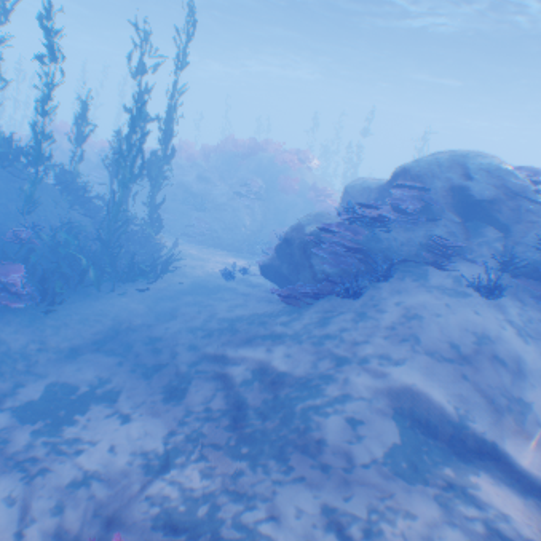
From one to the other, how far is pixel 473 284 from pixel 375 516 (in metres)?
4.79

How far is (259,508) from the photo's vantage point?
5.88 m

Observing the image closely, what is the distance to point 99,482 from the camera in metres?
6.47

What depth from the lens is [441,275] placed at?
973cm

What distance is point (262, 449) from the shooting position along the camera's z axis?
6703mm

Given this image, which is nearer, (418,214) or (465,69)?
(418,214)

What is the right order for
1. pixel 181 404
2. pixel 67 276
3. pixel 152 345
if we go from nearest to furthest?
pixel 181 404
pixel 152 345
pixel 67 276

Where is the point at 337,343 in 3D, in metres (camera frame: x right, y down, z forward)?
(1.01, 1.12, 8.30)

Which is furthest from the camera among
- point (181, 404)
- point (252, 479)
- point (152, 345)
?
point (152, 345)

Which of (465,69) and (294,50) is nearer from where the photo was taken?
(465,69)

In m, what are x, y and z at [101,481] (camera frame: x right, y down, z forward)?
(-2.18, 2.66, 6.50)

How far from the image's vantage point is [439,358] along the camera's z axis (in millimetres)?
7782

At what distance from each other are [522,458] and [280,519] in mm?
3163

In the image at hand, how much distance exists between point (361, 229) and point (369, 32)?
26.7 metres

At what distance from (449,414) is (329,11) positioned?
2815cm

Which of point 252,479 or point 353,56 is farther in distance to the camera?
point 353,56

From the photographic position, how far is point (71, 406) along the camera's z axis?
791 cm

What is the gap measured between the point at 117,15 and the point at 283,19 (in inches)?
640

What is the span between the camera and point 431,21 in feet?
91.9

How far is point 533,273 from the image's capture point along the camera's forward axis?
9.63 meters

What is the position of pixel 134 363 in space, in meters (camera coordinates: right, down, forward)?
(-2.43, 1.61, 8.94)

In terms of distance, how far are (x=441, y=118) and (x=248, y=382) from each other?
64461 millimetres

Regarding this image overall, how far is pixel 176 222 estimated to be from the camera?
825 inches
